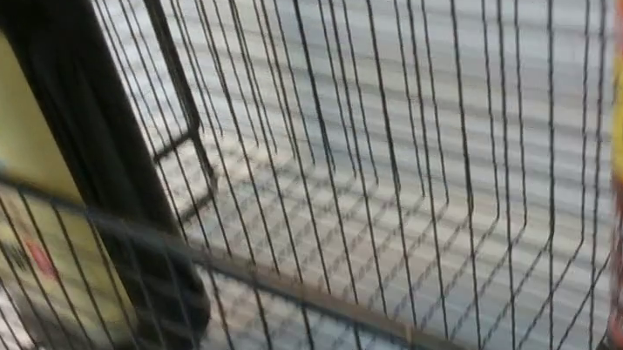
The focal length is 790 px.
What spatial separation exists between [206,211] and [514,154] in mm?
175

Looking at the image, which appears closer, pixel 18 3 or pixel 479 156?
pixel 18 3

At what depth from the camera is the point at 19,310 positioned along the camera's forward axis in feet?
0.983

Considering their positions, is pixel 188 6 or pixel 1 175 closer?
pixel 1 175

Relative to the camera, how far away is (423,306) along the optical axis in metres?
0.364

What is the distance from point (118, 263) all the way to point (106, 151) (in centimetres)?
3.7

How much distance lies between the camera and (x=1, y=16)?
0.712 feet

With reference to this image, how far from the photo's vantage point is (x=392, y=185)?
0.438 meters

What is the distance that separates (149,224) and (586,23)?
19.9 centimetres

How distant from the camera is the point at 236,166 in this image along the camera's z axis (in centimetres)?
48.0

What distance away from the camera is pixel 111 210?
259 millimetres

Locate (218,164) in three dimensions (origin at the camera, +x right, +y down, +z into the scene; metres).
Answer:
(-0.055, -0.006, 0.484)

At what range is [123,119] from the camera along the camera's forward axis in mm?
258

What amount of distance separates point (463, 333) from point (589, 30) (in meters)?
0.144

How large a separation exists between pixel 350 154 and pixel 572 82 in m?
0.142

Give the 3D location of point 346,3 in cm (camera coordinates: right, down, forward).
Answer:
(1.7, -8.4, 39.3)

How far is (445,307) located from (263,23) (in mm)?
184

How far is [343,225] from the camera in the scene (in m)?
0.422

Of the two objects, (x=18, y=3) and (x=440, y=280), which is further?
(x=440, y=280)

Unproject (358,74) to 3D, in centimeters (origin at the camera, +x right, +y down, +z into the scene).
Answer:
(2.5, -5.3, 41.8)

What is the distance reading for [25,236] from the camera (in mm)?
260
